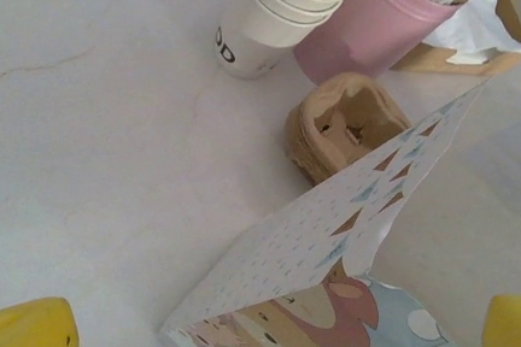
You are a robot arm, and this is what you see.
If you index the photo as a matrix with rows counted from the top, does the pink cup sit in a later row than the brown cup carrier?
No.
Where would you grab the brown cup carrier, its right or left side, to pull it out toward the nearest side edge of the image?
Right.
